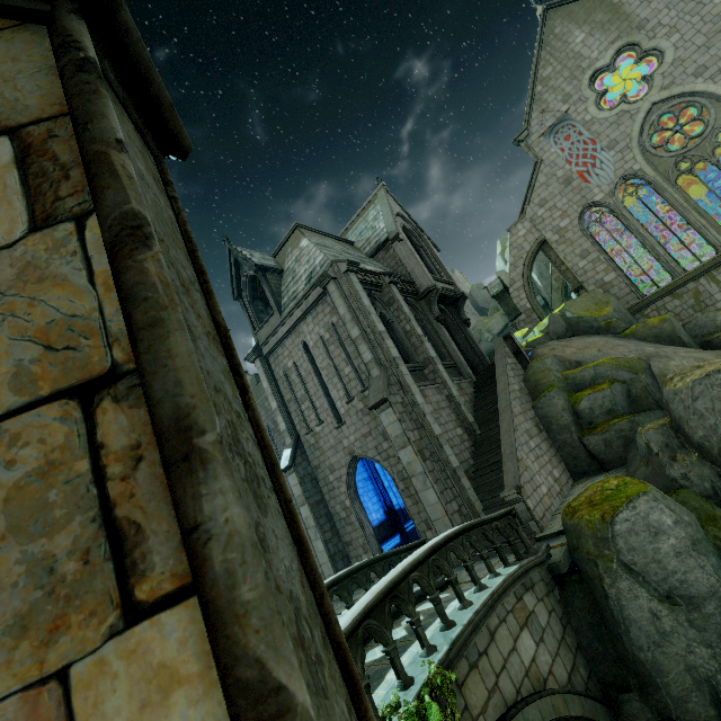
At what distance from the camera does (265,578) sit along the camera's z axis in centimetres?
61

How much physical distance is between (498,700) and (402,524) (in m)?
13.5

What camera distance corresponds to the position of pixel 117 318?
806 mm

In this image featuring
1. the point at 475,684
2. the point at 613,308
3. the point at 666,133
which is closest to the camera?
the point at 475,684

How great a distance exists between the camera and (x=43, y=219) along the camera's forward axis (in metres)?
0.91

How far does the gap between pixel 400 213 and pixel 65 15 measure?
2542 cm

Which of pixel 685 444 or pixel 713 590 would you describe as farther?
pixel 685 444

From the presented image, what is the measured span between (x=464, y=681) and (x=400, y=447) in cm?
785

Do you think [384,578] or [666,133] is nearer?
[384,578]

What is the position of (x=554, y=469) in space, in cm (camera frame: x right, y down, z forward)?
(748, 418, 1387)

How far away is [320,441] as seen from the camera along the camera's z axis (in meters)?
17.4

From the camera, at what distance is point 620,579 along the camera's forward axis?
750 centimetres

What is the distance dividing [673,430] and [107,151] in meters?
13.3

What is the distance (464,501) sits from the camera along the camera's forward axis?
12.5 m

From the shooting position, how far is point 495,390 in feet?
57.2

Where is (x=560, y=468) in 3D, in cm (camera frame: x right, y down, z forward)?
(794, 427, 1431)

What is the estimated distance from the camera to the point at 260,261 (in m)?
20.3

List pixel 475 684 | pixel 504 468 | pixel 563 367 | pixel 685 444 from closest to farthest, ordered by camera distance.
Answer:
pixel 475 684, pixel 685 444, pixel 504 468, pixel 563 367

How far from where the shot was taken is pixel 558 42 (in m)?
24.0

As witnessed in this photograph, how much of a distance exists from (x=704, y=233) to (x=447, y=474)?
20468 millimetres

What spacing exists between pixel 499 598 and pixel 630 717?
3542mm

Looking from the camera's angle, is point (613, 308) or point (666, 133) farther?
point (666, 133)

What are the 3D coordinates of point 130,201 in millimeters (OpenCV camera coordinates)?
(-557, -385, 872)
